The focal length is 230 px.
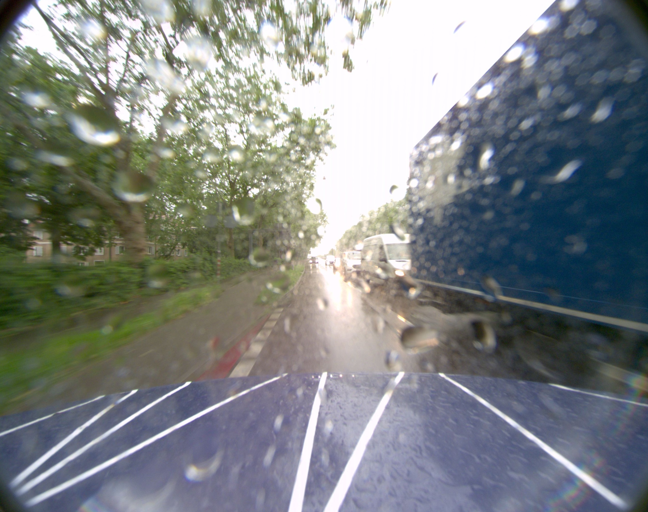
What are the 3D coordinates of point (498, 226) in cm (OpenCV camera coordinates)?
(210, -39, 276)

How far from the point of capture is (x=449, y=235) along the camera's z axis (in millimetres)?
3740

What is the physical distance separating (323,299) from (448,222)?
19.8 feet

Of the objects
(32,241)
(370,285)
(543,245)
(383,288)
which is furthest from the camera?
(32,241)

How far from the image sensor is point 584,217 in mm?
1897

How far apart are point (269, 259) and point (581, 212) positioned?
34.1 meters

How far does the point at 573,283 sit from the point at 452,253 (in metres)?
1.66

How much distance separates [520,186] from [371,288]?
29.8 ft

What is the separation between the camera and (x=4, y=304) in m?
4.74

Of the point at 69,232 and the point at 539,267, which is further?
the point at 69,232

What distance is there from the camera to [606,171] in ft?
5.79

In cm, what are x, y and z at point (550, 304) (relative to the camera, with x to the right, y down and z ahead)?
(217, 44, 219)

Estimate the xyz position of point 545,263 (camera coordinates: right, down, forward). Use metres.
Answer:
(2.15, 0.04, 2.22)

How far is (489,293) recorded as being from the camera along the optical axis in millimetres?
2939

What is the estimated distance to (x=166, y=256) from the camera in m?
38.2

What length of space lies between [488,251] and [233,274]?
57.4 ft

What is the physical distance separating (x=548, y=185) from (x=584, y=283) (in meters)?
0.94

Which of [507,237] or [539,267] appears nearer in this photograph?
[539,267]

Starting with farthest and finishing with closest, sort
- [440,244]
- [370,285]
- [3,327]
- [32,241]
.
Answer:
[32,241]
[370,285]
[3,327]
[440,244]

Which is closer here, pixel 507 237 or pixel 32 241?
pixel 507 237

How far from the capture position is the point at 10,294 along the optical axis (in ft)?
15.4

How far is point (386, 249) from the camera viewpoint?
31.4 feet

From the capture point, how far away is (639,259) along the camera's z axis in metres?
1.59
